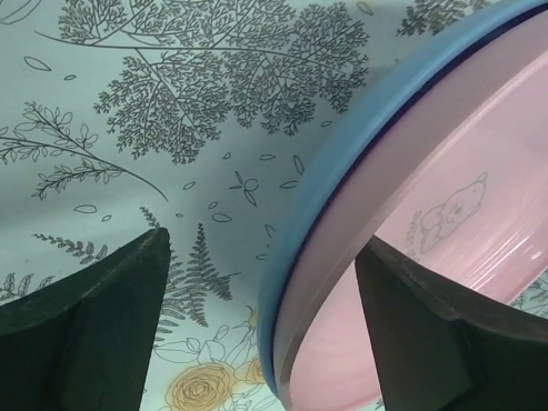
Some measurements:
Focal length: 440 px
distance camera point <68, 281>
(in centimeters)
I'd say 10 cm.
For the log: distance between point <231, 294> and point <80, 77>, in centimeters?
Somewhere around 13 cm.
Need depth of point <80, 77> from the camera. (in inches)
Roughly 6 in.
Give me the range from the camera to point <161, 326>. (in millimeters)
Maybe 218 mm.
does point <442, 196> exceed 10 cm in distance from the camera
yes
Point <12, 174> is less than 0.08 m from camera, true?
no
